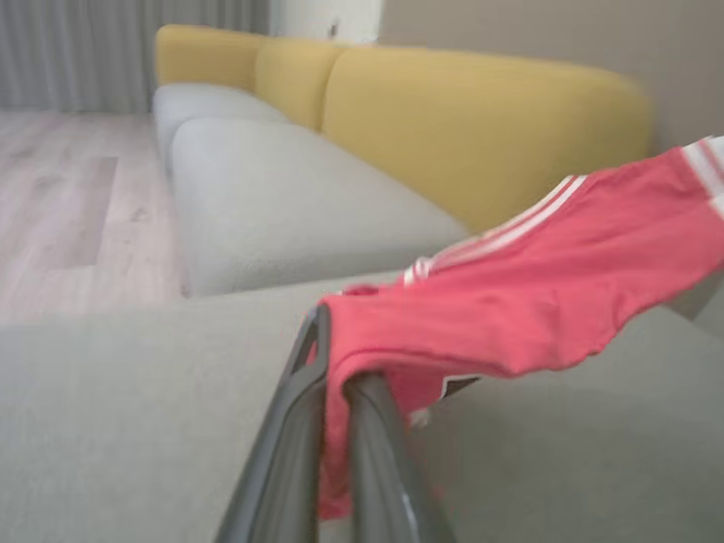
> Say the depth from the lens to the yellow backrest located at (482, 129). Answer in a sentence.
The camera is 86 cm from the yellow backrest located at (482, 129).
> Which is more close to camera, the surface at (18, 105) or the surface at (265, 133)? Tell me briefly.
The closer one is the surface at (265, 133).
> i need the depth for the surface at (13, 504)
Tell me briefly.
19 cm from the camera.
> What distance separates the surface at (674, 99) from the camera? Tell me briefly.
Somewhere near 80 cm.
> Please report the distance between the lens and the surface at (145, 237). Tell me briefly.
Estimated at 123 cm.
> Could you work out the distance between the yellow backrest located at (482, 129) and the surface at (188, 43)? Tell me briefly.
My estimate is 222 cm.
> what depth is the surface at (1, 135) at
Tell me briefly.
I'd say 197 cm.
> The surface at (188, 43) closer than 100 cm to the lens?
nope
